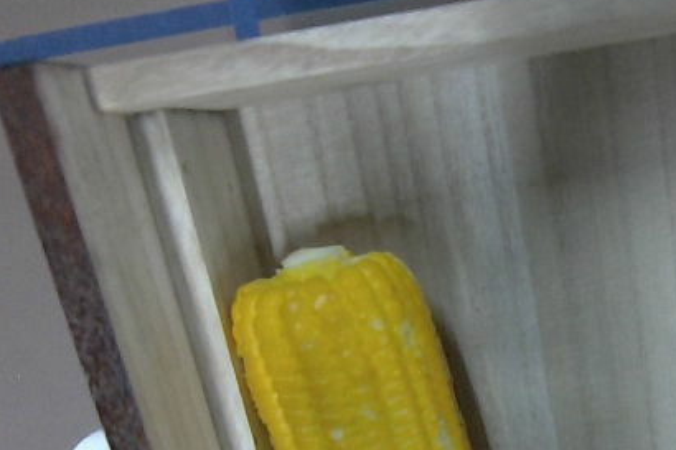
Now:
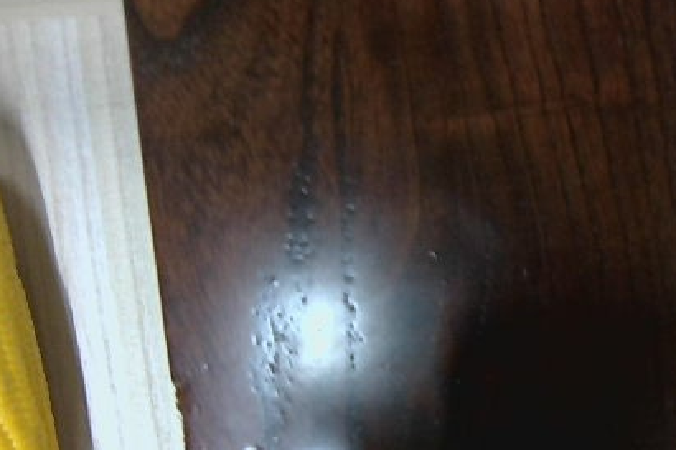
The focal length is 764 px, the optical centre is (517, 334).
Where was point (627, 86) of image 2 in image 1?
out of view
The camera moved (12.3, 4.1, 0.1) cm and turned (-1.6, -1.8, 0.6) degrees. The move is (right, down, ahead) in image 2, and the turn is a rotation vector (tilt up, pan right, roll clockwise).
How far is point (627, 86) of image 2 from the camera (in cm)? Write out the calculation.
Match in image 1: out of view, so can't triangulate
Estimated depth ≈ 20.7 cm
